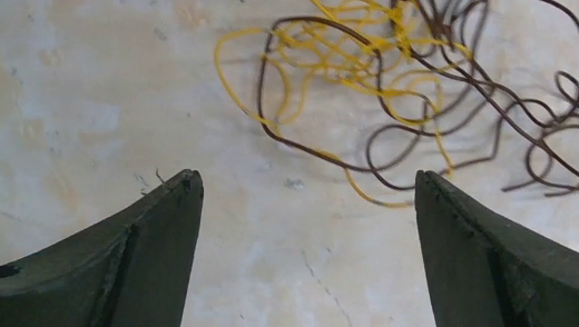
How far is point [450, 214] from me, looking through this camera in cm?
about 11.0cm
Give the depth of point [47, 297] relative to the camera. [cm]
about 6.5cm
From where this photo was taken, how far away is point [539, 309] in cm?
about 6.8cm
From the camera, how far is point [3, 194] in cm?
about 19.8cm
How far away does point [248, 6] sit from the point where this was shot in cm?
about 19.9cm
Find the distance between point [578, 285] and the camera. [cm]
about 6.5cm
